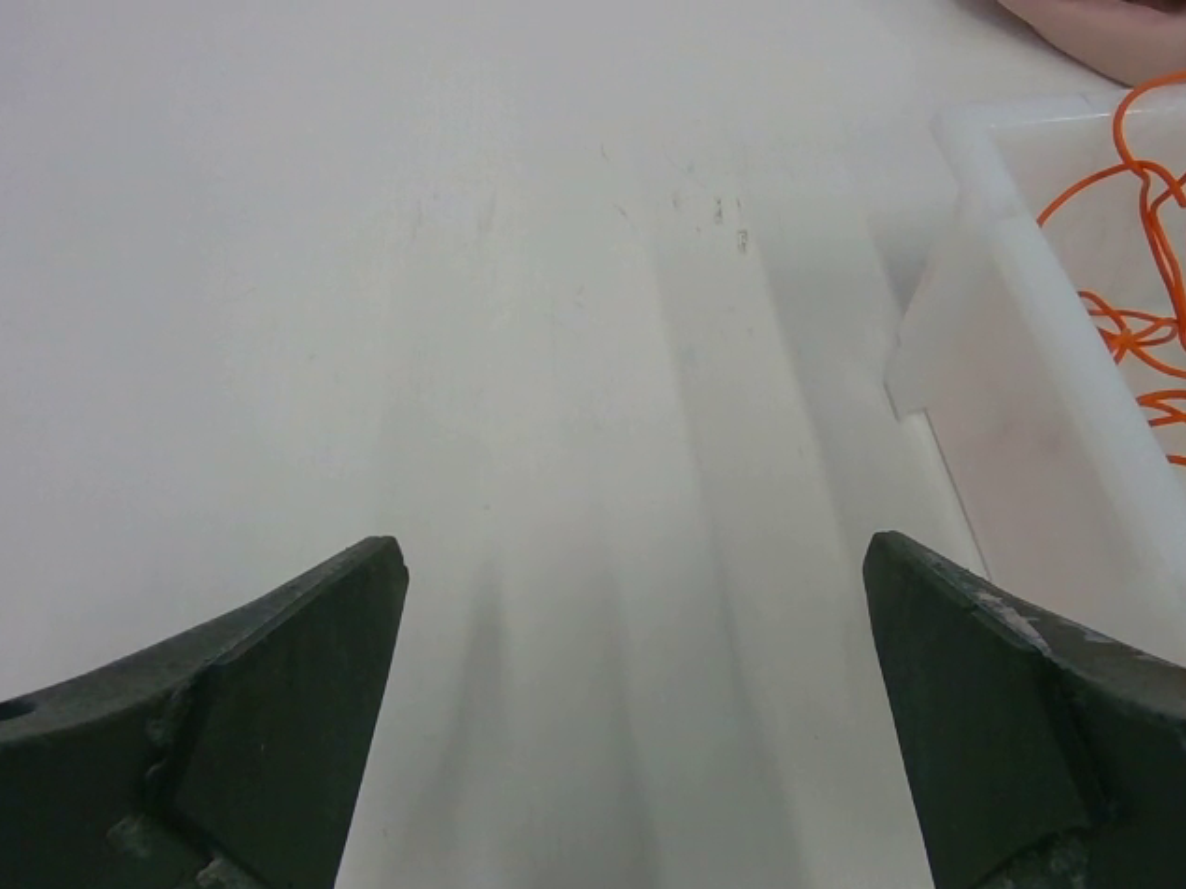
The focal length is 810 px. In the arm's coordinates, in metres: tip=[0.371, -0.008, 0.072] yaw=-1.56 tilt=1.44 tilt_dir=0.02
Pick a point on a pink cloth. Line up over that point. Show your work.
Pink cloth: pixel (1130, 38)
Spot straight below the gripper: (643, 660)
Offset right in the image ≈ 0.188 m
Offset up in the image ≈ 0.233 m
Image right, in the arm's axes = (cos(yaw), sin(yaw)) = (cos(-1.56), sin(-1.56)) = (0.011, -1.000)
Image up, in the arm's axes = (-sin(yaw), cos(yaw)) = (1.000, 0.011)
Move = offset right * image right + offset up * image up = 0.188 * (0.011, -1.000) + 0.233 * (1.000, 0.011) = (0.235, -0.185) m
Goal = tip + move = (0.371, -0.008) + (0.235, -0.185) = (0.606, -0.193) m
Length of the move = sqrt(0.235^2 + (-0.185)^2) = 0.299 m
Lined up already (within 0.02 m)? 0.299 >= 0.02, so no
